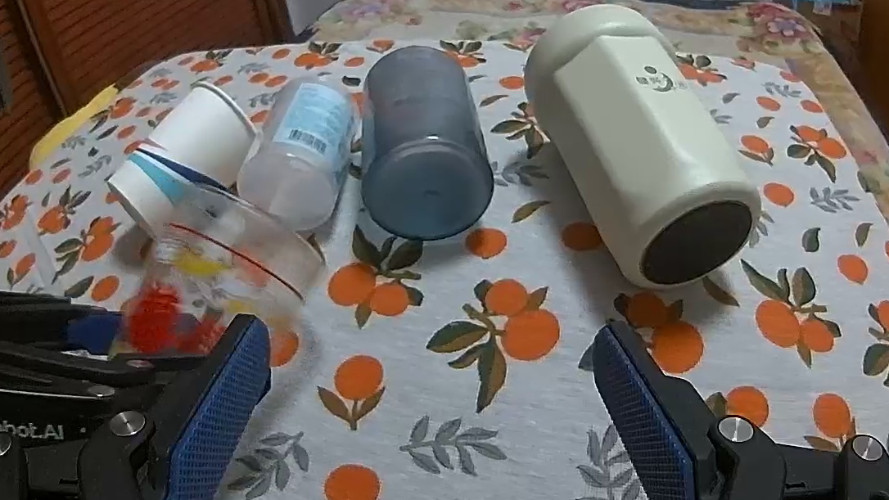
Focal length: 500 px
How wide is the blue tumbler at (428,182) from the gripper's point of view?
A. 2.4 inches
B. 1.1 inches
A
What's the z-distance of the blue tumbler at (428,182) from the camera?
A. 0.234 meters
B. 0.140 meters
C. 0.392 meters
A
